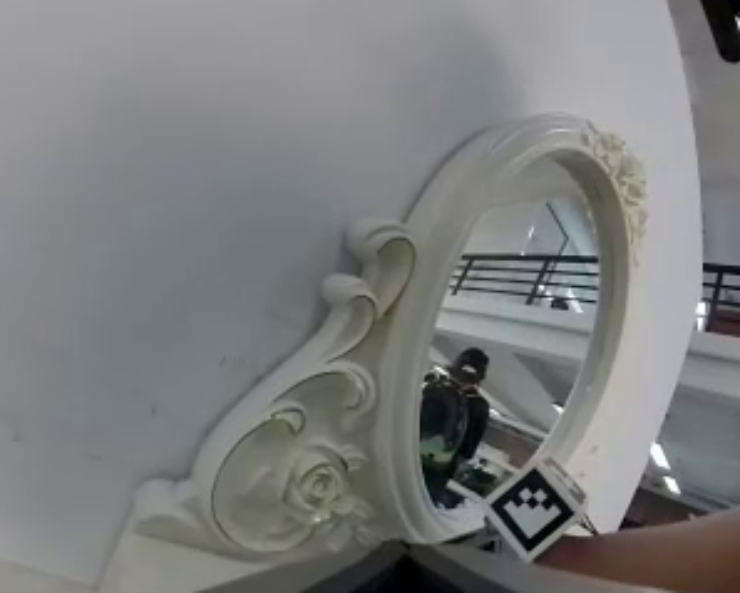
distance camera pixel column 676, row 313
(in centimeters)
95.8 cm.
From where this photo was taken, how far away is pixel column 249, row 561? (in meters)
0.270 m.
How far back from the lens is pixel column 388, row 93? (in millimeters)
366 mm.
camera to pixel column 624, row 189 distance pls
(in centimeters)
56.5 cm.
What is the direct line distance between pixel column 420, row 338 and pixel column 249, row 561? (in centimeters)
25.8 cm.
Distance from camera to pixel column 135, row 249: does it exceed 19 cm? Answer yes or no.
Yes.
